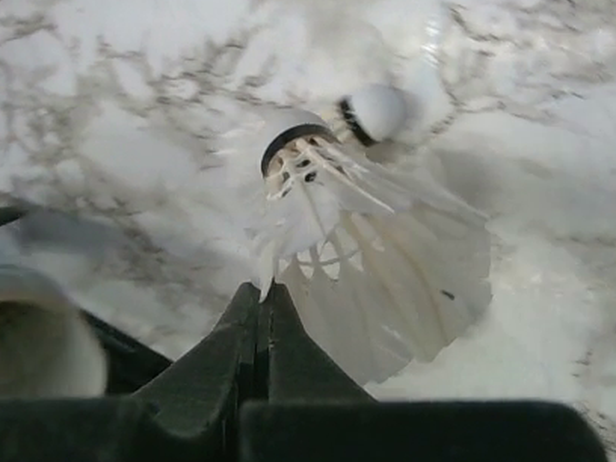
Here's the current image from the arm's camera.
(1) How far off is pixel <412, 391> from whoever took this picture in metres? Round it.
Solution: Approximately 0.31 m.
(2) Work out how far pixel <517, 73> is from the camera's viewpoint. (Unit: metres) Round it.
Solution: Approximately 0.25 m.
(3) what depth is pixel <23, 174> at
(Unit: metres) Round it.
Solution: Approximately 0.52 m.
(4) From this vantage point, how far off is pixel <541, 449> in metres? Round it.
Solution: Approximately 0.03 m.
